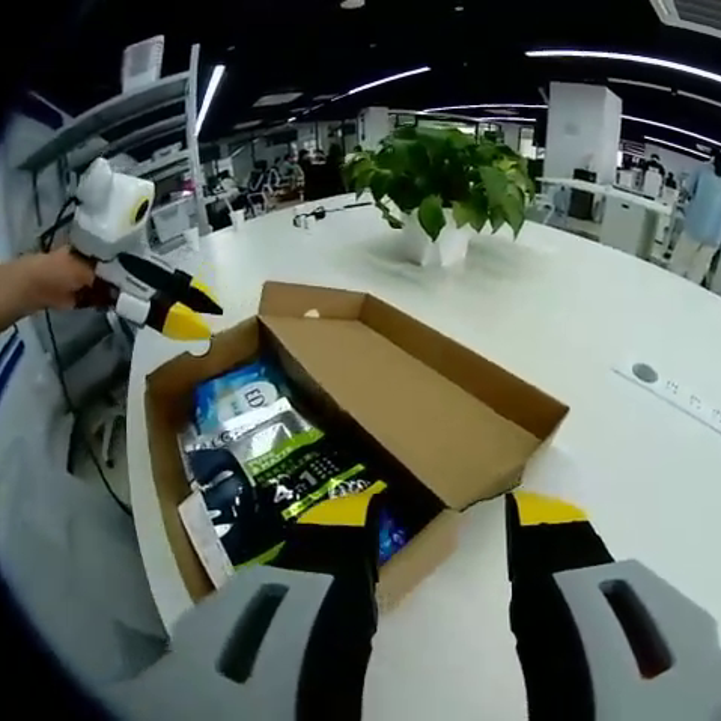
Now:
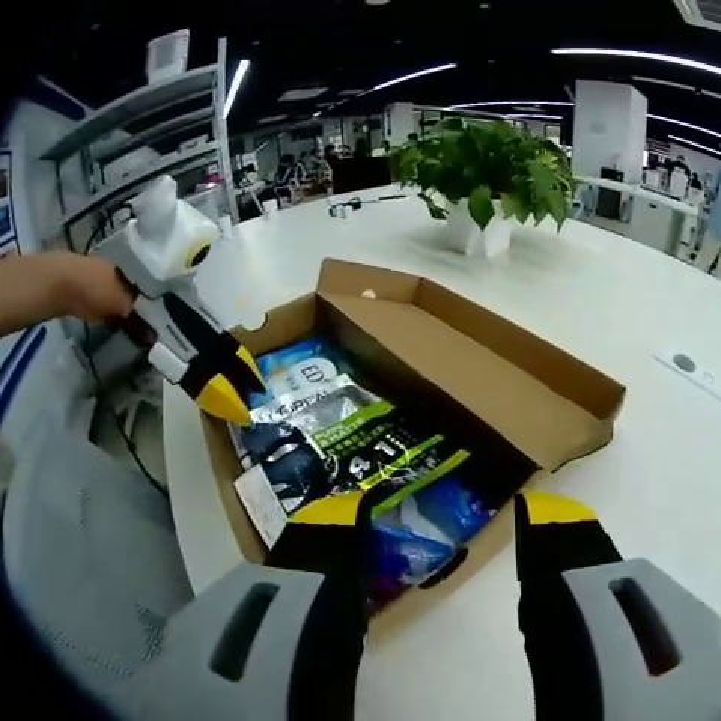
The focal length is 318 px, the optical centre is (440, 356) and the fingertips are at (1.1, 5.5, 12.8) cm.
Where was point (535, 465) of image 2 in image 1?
[442, 504]
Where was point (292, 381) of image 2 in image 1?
[236, 405]
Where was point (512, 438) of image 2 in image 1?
[421, 475]
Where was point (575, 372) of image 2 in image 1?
[516, 391]
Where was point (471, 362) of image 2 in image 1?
[405, 384]
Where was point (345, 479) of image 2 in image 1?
[270, 508]
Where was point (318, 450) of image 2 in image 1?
[250, 478]
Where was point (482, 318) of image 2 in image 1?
[423, 336]
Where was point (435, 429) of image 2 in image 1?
[357, 459]
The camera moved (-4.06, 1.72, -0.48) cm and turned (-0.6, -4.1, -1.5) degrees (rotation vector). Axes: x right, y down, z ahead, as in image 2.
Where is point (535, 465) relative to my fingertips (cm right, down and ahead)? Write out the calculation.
In image 1: (442, 504)
Lens distortion: too large to triangulate
Depth by eye ~ 16.0 cm
Right of the camera ~ 5.1 cm
Down from the camera ~ 6.0 cm
Offset = (right, down, depth) - fingertips = (5.1, 6.0, 16.0) - (1.1, 5.5, 12.8) = (4.0, 0.5, 3.2) cm
If I closed now, would that point be between the fingertips? no
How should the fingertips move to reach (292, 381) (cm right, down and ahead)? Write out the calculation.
In image 1: (236, 405)
Lens distortion: too large to triangulate
Depth by eye ~ 28.7 cm
Right of the camera ~ -14.5 cm
Down from the camera ~ 2.5 cm
Offset = (right, down, depth) - fingertips = (-14.5, 2.5, 28.7) - (1.1, 5.5, 12.8) = (-15.6, -3.0, 15.9) cm
If I closed now, would that point be between the fingertips? no
